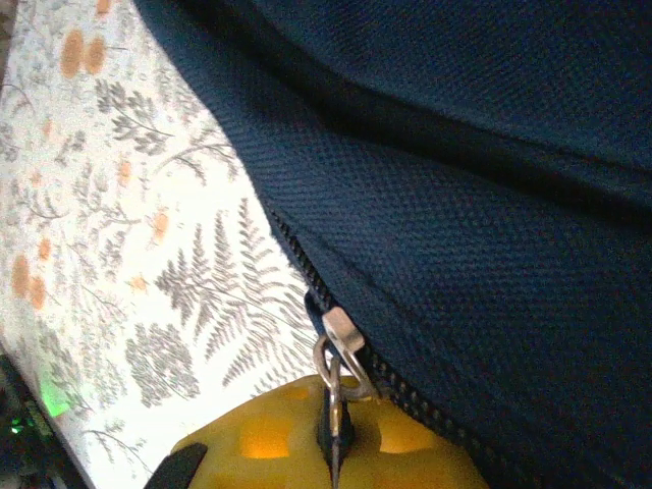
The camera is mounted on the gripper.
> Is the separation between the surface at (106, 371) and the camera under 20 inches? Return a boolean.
true
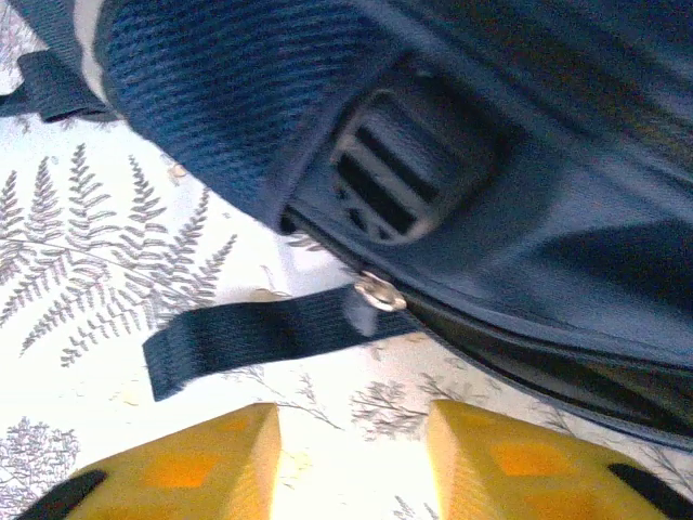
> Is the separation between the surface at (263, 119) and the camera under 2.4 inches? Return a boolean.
false
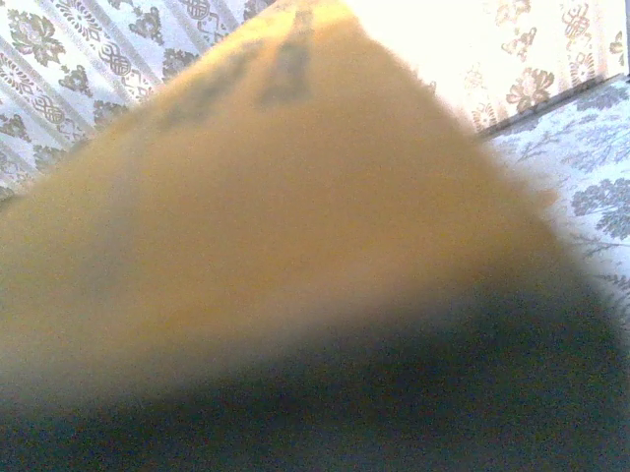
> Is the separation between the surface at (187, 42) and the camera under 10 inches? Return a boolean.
false
